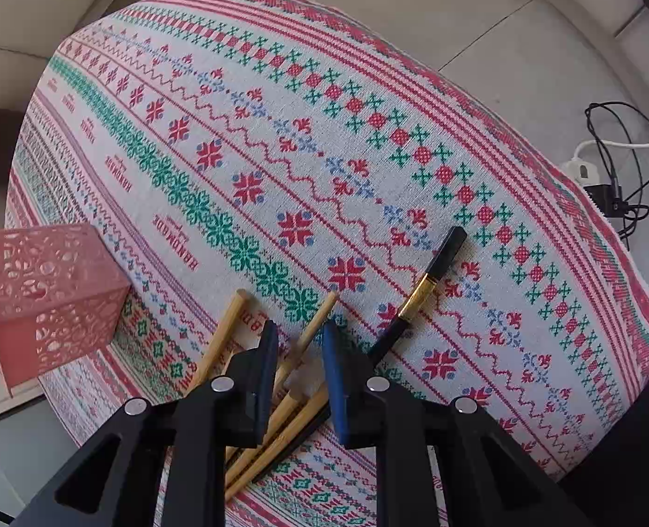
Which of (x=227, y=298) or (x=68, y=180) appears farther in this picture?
(x=68, y=180)

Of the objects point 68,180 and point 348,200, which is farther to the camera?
point 68,180

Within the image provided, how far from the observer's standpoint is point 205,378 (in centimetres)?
14.4

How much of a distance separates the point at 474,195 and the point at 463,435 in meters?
0.085

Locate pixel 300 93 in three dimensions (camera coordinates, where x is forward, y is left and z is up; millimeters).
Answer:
(110, 9, 75)

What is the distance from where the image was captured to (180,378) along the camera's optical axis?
15.5cm

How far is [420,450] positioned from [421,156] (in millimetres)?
99

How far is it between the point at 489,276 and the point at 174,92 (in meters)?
0.185

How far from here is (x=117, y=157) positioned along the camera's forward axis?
0.145 metres

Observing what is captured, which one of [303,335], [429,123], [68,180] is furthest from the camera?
[68,180]

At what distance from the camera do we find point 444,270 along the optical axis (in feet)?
0.340

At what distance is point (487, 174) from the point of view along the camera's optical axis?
96 mm

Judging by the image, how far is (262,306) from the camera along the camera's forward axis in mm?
131

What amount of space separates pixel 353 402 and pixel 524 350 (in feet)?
0.281

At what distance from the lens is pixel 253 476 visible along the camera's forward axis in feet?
0.493

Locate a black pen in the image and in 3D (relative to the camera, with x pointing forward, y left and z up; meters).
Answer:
[426,288], at (0.106, -0.040, -0.010)

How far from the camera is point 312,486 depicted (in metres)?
0.143

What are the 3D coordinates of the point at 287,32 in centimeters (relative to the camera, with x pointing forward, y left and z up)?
(10.7, 1.6, 11.3)
